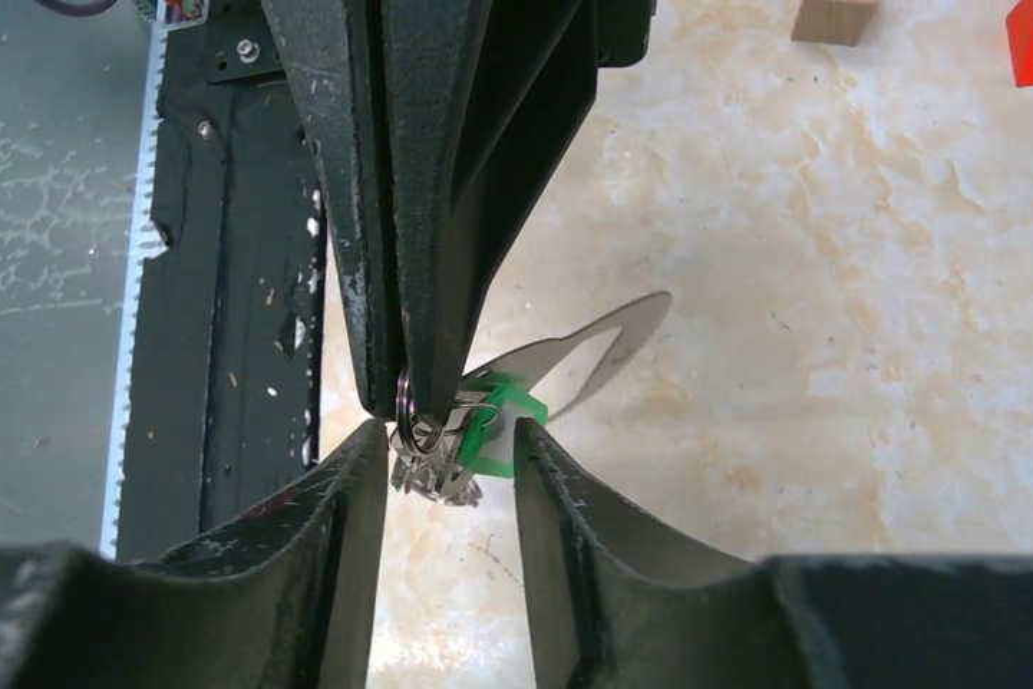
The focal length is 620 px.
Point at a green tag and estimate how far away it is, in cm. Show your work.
Pixel: (487, 445)
Opposite edges: (488, 475), (520, 386)
Size in the image = √((520 − 488)² + (475 − 386)²) = 95 px
Real size ≈ 2.3 cm
Depth = focal length × real size / size in the image = 620 × 2.3 / 95 = 15.0 cm
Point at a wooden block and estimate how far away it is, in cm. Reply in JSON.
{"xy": [824, 29], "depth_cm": 29.0}
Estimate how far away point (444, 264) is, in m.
0.095
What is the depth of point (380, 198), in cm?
9.0
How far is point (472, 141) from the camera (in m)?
0.098
